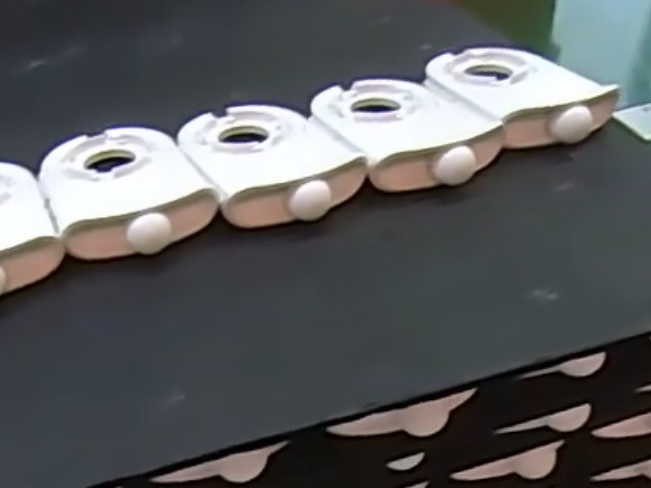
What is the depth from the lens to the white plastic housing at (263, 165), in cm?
35.8
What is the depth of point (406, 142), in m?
0.36
